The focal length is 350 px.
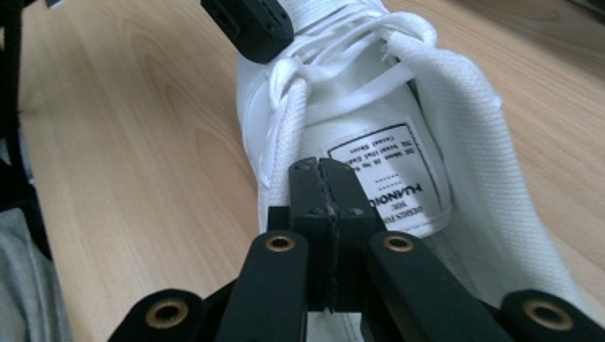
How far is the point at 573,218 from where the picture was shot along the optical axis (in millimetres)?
169

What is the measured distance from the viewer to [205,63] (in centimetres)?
27.7

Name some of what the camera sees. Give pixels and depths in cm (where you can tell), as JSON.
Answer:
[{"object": "lace", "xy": [284, 137]}, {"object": "tongue label", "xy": [391, 176], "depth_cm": 13.5}]

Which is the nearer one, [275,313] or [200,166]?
[275,313]

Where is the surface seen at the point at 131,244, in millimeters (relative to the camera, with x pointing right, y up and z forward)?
(-109, -47, 218)

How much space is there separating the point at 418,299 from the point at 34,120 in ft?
1.172

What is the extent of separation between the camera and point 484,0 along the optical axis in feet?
0.790

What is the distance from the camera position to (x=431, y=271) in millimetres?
64

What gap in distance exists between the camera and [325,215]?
0.261ft

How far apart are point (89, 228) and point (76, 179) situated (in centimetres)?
4.6

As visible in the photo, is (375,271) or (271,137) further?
(271,137)

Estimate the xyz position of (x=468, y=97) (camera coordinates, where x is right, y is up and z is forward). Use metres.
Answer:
(0.042, 0.019, 0.091)

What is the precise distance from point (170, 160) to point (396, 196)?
6.61 inches

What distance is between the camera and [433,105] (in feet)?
0.357

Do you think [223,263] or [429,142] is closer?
[429,142]

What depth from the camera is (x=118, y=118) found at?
0.273 m

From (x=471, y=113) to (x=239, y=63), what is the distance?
0.126 metres

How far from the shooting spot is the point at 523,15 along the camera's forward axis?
0.228 metres
